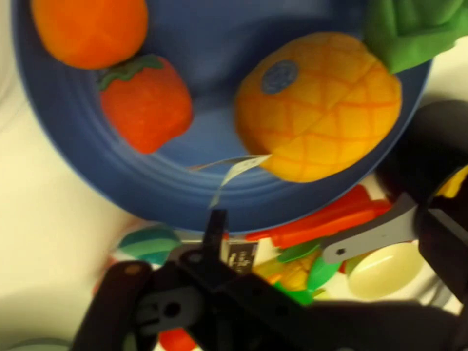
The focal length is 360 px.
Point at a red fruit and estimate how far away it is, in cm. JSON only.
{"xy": [147, 105], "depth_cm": 19.9}
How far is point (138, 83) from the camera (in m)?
0.20
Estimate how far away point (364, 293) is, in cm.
33.9
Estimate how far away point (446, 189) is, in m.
0.26
